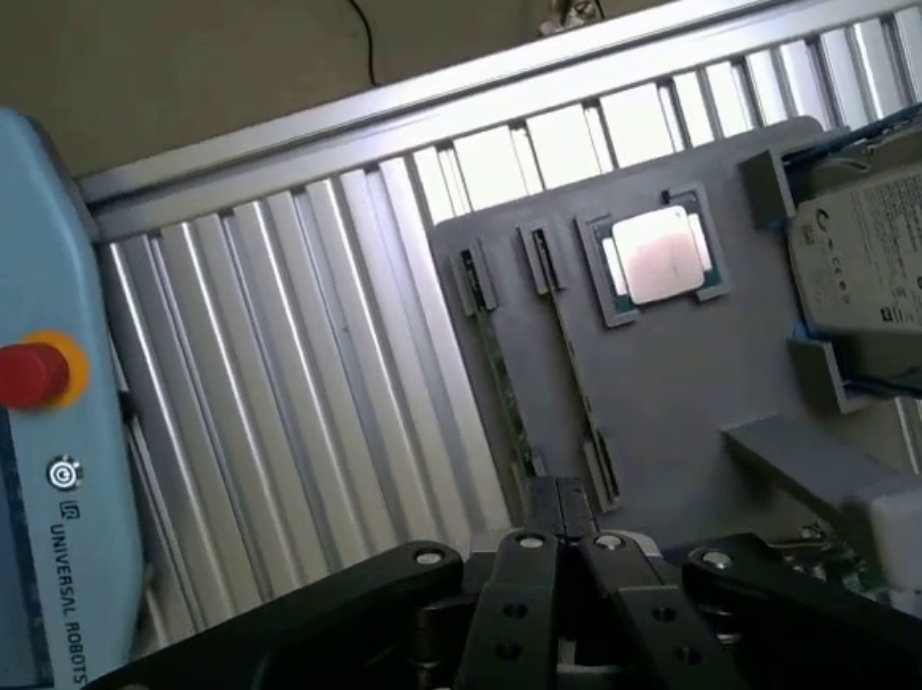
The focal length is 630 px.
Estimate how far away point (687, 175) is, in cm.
31.7
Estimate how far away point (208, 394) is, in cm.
33.3
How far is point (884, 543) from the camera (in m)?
0.19
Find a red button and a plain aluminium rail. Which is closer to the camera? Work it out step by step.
Red button: at (34, 373), depth ≈ 27.0 cm
Plain aluminium rail: at (357, 118), depth ≈ 32.4 cm
Depths: 27.0 < 32.4
Closer: red button
